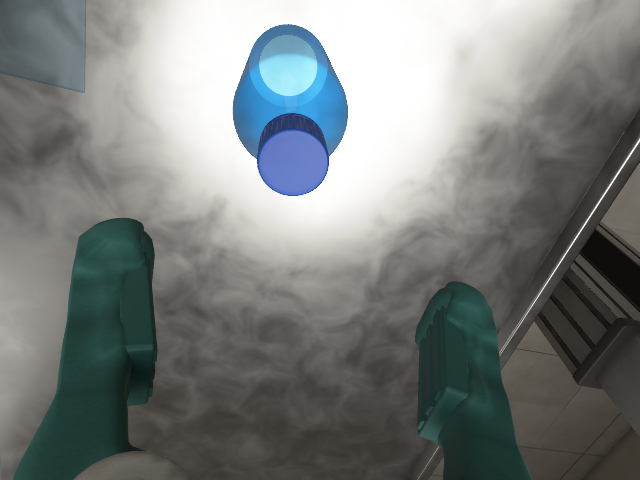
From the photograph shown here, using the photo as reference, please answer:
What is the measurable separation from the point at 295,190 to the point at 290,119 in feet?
0.111

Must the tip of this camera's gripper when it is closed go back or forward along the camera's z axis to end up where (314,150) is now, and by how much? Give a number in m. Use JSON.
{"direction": "forward", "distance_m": 0.085}

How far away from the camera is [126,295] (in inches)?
3.53

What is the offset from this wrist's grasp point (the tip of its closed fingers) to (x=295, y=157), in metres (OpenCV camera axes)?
(-0.005, -0.050, 0.086)

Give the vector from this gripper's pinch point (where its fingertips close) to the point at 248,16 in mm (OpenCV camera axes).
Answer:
(-56, -206, 269)

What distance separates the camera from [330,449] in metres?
0.720

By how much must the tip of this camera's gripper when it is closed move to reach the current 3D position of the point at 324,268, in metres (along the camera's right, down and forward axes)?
(0.012, 0.022, 0.413)

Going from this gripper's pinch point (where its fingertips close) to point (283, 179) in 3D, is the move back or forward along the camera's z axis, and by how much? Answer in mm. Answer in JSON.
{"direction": "forward", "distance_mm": 92}

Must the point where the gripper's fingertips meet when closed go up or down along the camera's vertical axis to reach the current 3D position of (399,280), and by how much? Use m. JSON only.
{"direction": "down", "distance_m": 0.038}

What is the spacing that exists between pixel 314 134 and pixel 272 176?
1.10 inches

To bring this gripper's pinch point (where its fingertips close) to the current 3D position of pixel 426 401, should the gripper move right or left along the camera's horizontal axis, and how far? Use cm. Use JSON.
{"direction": "right", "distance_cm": 3.0}

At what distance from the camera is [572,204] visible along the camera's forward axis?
513 mm

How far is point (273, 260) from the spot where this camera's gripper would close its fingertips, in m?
0.405

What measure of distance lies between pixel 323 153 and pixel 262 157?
28 mm

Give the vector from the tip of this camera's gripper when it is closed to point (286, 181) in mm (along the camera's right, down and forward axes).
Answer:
(-9, -40, 92)

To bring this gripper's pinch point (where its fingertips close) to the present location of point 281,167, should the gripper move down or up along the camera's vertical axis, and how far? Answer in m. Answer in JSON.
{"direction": "up", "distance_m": 0.046}

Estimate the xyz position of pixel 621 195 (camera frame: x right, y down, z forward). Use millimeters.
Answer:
(1008, -149, 1504)

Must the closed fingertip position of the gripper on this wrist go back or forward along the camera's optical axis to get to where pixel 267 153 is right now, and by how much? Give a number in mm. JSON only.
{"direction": "forward", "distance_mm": 84}

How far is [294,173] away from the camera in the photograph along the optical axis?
0.698 feet

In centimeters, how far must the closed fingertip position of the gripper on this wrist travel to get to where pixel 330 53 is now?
34.2
